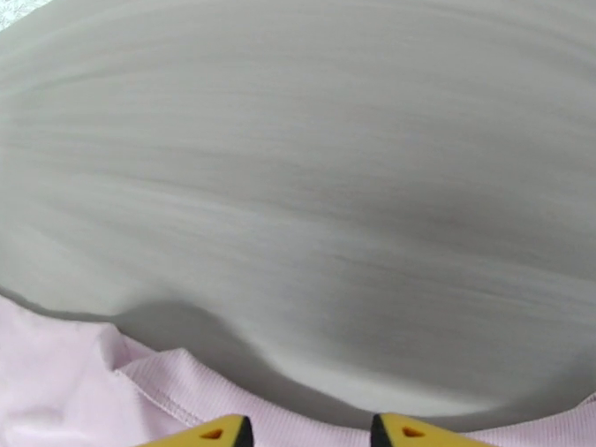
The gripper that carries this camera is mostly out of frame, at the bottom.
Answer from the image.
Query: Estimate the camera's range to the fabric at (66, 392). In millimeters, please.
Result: 162 millimeters
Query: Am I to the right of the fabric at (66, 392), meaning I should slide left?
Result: yep
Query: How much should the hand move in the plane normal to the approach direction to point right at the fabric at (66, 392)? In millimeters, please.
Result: left: 147 millimeters, down: 64 millimeters
